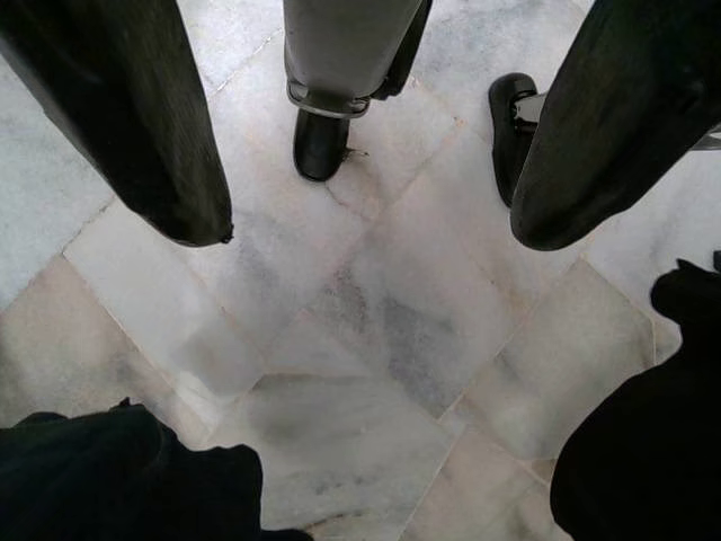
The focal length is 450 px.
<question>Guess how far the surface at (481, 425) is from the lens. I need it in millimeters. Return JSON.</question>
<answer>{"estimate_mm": 658}</answer>
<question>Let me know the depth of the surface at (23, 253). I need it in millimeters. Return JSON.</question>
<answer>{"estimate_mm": 563}</answer>
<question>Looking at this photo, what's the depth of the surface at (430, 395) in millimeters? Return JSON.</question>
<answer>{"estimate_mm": 643}</answer>
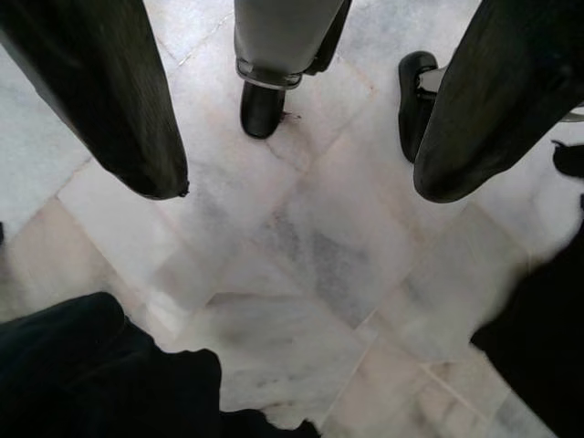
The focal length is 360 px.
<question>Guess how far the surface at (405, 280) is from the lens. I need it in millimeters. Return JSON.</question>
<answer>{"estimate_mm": 652}</answer>
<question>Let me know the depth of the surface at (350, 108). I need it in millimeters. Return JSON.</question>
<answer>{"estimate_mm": 606}</answer>
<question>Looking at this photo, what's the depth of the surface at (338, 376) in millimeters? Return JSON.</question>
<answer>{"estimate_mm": 656}</answer>
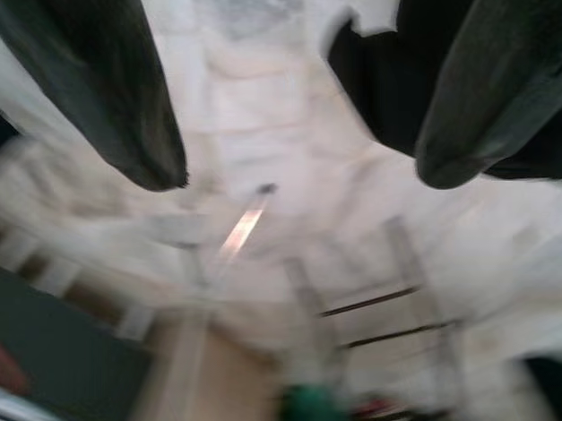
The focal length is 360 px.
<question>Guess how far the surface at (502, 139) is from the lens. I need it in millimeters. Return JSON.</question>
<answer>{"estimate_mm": 73}</answer>
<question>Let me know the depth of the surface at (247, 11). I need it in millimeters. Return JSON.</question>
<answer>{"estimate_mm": 810}</answer>
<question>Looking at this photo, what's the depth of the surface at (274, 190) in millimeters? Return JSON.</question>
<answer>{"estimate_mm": 1084}</answer>
